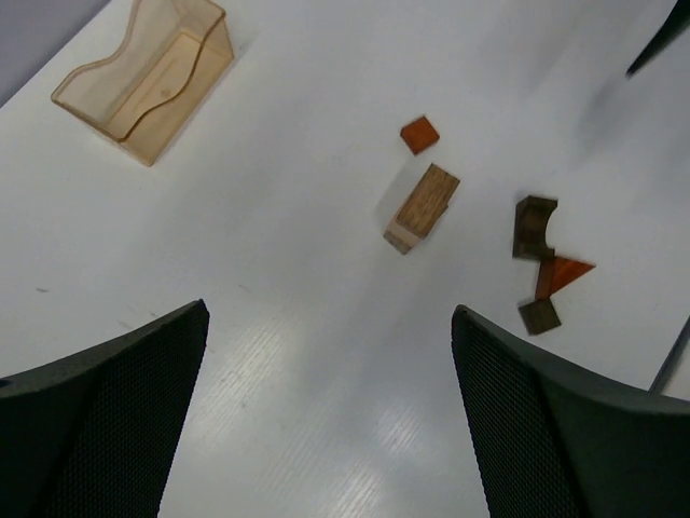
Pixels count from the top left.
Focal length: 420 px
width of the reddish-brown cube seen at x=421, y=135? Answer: About 3.3 centimeters.
